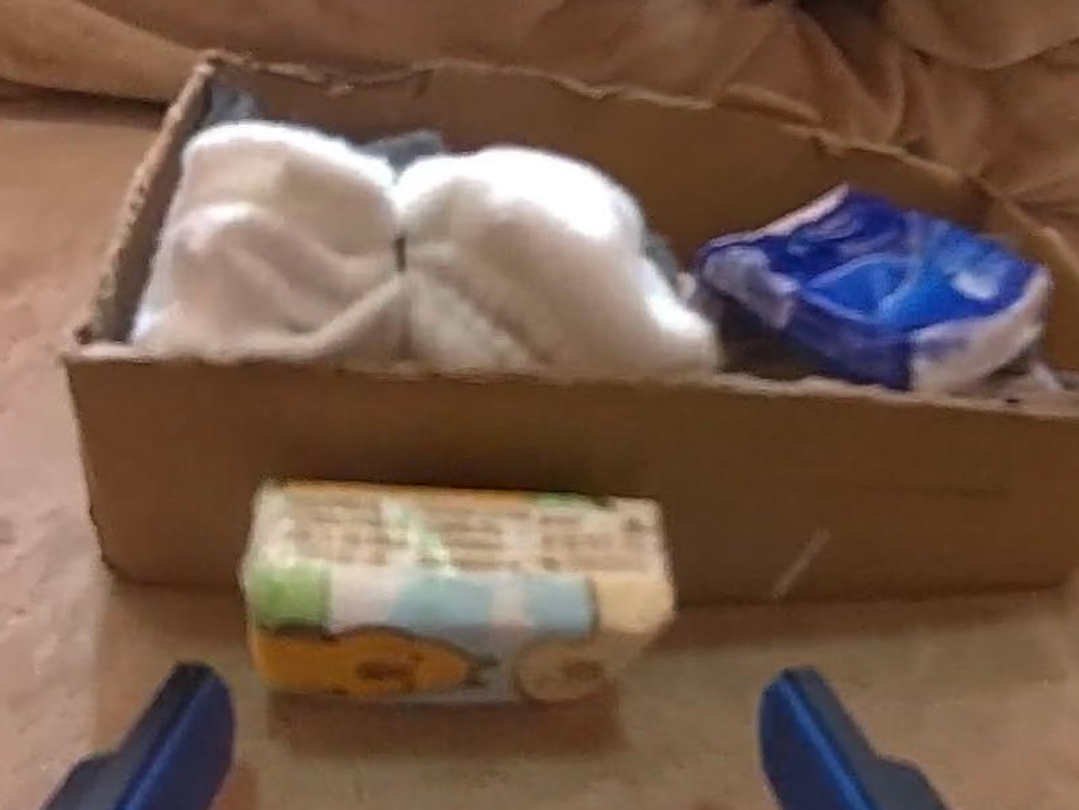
1. As seen in the frame, should the cardboard box @ x=630, y=477 be carried up or down to reach the blue packet?
(A) up
(B) down
(A) up
2. Could you work out how the small tissue pack @ x=463, y=597 must move to reach the blue packet @ x=876, y=290, in terms of the camera's left/right, up/down and forward/back?
(A) 8.6 cm right; 5.6 cm up; 3.9 cm forward
(B) 8.6 cm left; 5.6 cm down; 3.9 cm forward
(C) 8.6 cm left; 5.6 cm up; 3.9 cm forward
(D) 8.6 cm right; 5.6 cm down; 3.9 cm forward
(A) 8.6 cm right; 5.6 cm up; 3.9 cm forward
3. To place the cardboard box @ x=630, y=477 at the blue packet, which direction across the image would it travel, left or right?
(A) left
(B) right
(B) right
